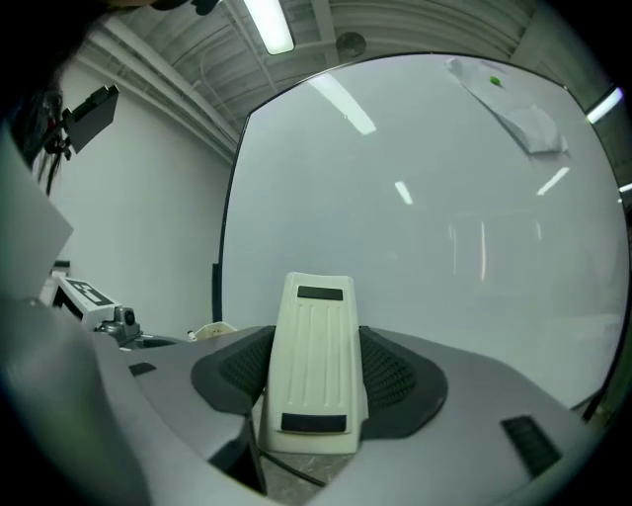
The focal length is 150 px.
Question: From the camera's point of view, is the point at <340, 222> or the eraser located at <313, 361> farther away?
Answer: the point at <340, 222>

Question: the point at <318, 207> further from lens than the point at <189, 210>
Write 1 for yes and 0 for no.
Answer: 0

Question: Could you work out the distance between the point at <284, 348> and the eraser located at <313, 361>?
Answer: 0.7 inches

